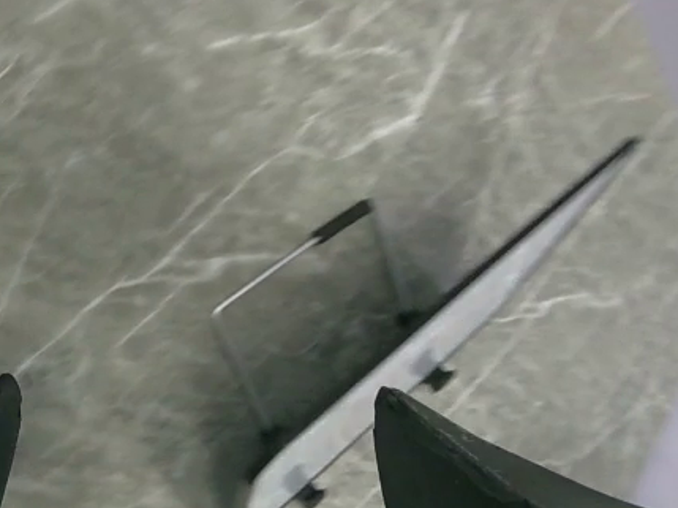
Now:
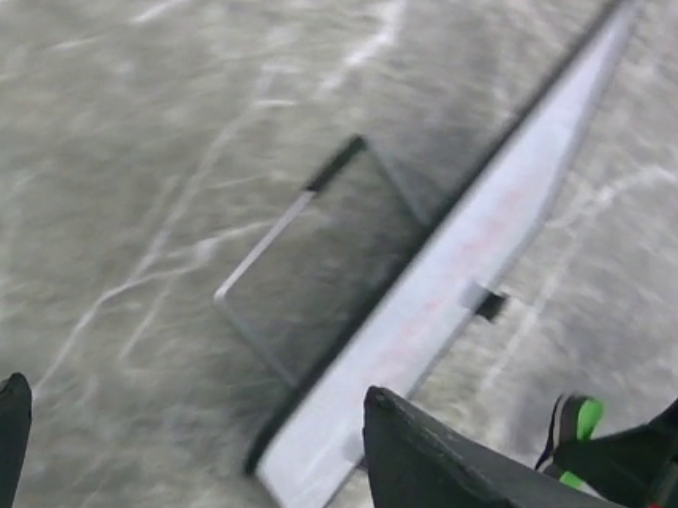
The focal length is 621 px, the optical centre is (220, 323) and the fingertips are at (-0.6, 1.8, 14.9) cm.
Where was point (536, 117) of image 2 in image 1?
[534, 233]
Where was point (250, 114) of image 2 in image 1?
[283, 157]
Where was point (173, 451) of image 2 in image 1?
[138, 445]
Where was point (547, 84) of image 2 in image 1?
[550, 209]
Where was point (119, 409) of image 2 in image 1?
[101, 394]
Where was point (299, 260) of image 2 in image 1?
[291, 296]
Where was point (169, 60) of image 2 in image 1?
[229, 89]
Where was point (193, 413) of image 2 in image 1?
[165, 414]
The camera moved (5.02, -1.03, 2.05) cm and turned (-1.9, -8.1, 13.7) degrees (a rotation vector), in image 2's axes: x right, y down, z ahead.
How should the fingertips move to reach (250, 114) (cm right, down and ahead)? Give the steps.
Same point in image 1: (283, 157)
Lens distortion: small
Corrected for the turn = (283, 157) rotated by (1.9, 8.1, -13.7) degrees = (328, 110)
Parallax in x = 328 - 250 = 78 px
Pixels from centre = 328 - 220 = 108 px
Depth = (focal length * move right - pixels from centre * move ahead) / parallax = (621 * 5.02 - 108 * 2.05) / 78 = (3117.42 - 221.4) / 78 = 2896.02 / 78 = 37.1 cm
Right of the camera = (x - centre x) * depth / focal length = (250 - 220) * 37.1 / 621 = 1.8 cm
Down from the camera = (y - centre y) * depth / focal length = (114 - 323) * 37.1 / 621 = -12.5 cm
From the fingertips = (right, down, depth) - fingertips = (1.8, -12.5, 37.1) - (-0.6, 1.8, 14.9) = (2.4, -14.3, 22.2) cm
If I closed now, would that point be between the fingertips? no
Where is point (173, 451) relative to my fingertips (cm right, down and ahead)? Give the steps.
Same point in image 1: (138, 445)
Lens distortion: small
Corrected for the turn = (138, 445) rotated by (1.9, 8.1, -13.7) degrees = (254, 429)
Parallax in x = 254 - 173 = 81 px
Pixels from centre = 254 - 220 = 34 px
Depth = (focal length * move right - pixels from centre * move ahead) / parallax = (621 * 5.02 - 34 * 2.05) / 81 = (3117.42 - 69.7) / 81 = 3047.72 / 81 = 37.6 cm
Right of the camera = (x - centre x) * depth / focal length = (173 - 220) * 37.6 / 621 = -2.8 cm
Down from the camera = (y - centre y) * depth / focal length = (451 - 323) * 37.6 / 621 = 7.8 cm
From the fingertips = (right, down, depth) - fingertips = (-2.8, 7.8, 37.6) - (-0.6, 1.8, 14.9) = (-2.2, 6.0, 22.7) cm
If I closed now, would that point be between the fingertips? no
